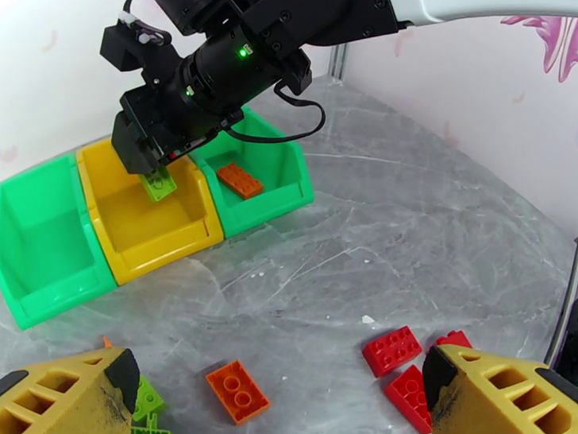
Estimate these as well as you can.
For a loop over y counting down from height-1 in top-left-origin pixel coordinates, which is reached first, the lime lego at pixel x=158, y=184 or the orange lego at pixel x=236, y=392?
The orange lego
Seen through the front of a slide of this image, which side holds the lime lego at pixel x=158, y=184, left or right?
Left
